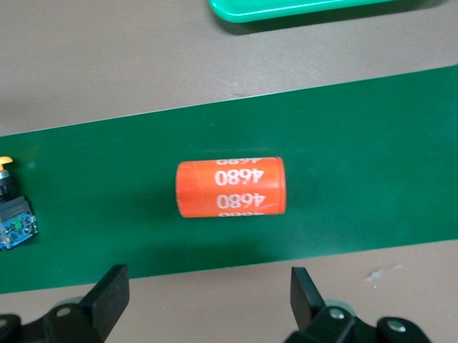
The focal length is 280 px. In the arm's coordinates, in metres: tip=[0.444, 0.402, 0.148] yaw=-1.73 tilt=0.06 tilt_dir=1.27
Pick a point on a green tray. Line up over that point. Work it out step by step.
Green tray: at (234, 11)
Spot straight below the gripper: (223, 229)
Offset right in the picture: about 0.009 m
Offset up in the picture: about 0.206 m
Picture right, in the arm's axes = (cos(yaw), sin(yaw)) = (cos(-1.73), sin(-1.73)) = (-0.159, -0.987)
Picture up, in the arm's axes = (-sin(yaw), cos(yaw)) = (0.987, -0.159)
Move = offset right * picture right + offset up * picture up = 0.009 * (-0.159, -0.987) + 0.206 * (0.987, -0.159) = (0.202, -0.042) m
New position = tip + move = (0.444, 0.402) + (0.202, -0.042) = (0.646, 0.360) m
Length of the move = sqrt(0.202^2 + (-0.042)^2) = 0.206 m
Lined up before moving (within 0.02 m)? 0.206 >= 0.02, so no
